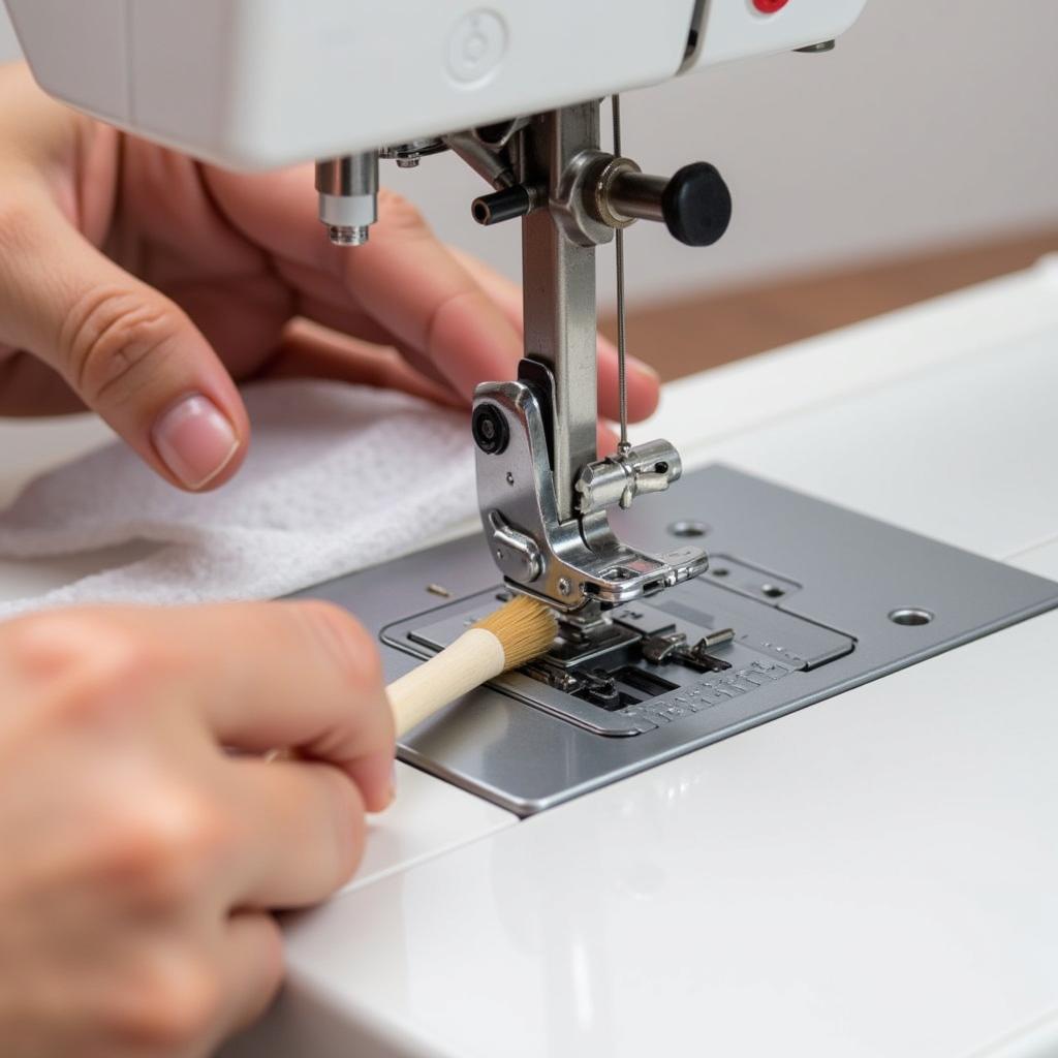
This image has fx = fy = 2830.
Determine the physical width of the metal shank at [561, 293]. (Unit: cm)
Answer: roughly 1.0 centimetres
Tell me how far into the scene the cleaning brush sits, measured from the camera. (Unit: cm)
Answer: About 44.1 centimetres from the camera.
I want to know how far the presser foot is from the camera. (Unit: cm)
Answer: Looks like 44.9 centimetres.
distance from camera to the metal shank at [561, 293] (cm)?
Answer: Roughly 44.1 centimetres.
